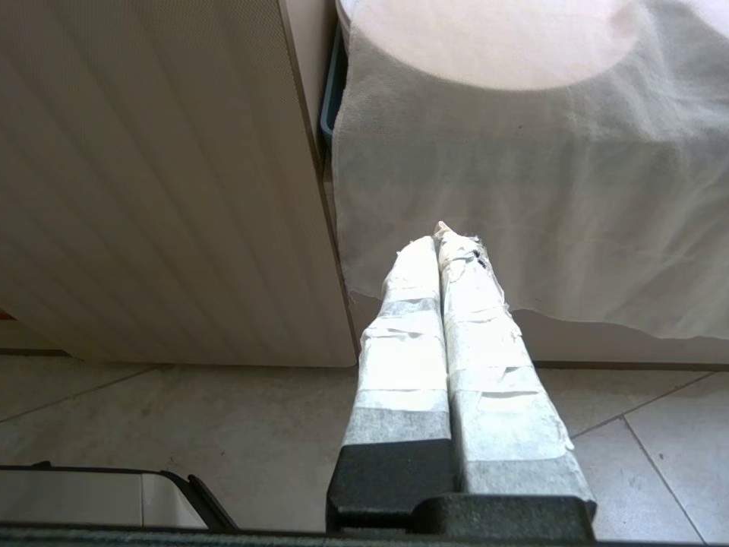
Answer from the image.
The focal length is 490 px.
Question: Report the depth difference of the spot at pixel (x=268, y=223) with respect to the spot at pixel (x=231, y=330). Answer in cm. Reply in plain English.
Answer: Something like -19.6cm.

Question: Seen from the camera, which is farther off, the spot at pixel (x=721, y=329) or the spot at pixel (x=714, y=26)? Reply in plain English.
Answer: That's the spot at pixel (x=721, y=329).

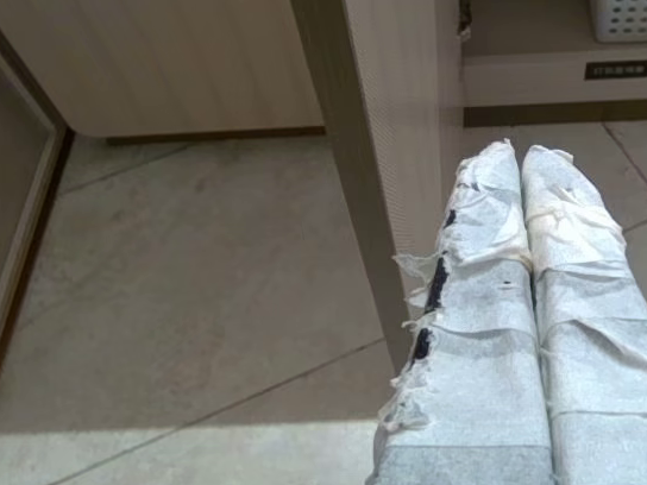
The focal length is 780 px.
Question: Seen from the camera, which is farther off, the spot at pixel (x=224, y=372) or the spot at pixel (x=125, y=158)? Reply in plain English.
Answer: That's the spot at pixel (x=125, y=158).

